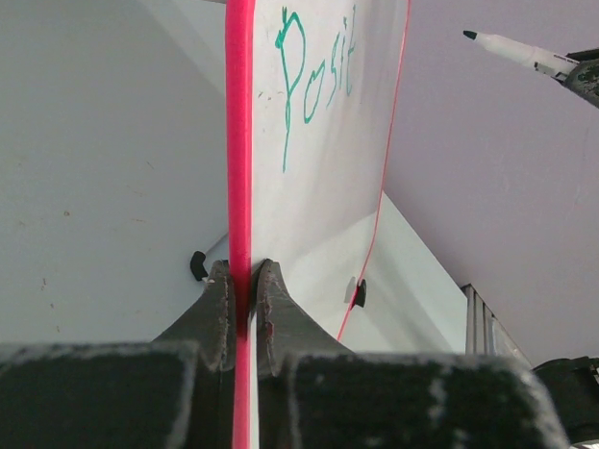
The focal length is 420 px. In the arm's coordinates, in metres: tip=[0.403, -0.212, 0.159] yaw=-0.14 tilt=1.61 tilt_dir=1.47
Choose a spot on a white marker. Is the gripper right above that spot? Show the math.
White marker: at (550, 63)
Where the gripper would land: (82, 395)
Gap right in the picture ≈ 0.106 m
Gap up in the picture ≈ 0.116 m
Picture right, in the arm's axes = (cos(yaw), sin(yaw)) = (cos(-0.14), sin(-0.14)) = (0.990, -0.140)
Picture up, in the arm's axes = (-sin(yaw), cos(yaw)) = (0.140, 0.990)
Move = gap right × picture right + gap up × picture up = 0.106 × (0.990, -0.140) + 0.116 × (0.140, 0.990) = (0.121, 0.100) m
Goal = tip + move = (0.403, -0.212) + (0.121, 0.100) = (0.524, -0.112) m
Length of the move = √(0.121² + 0.100²) = 0.157 m
Lined up (within 0.02 m)? 0.157 ≥ 0.02, so no
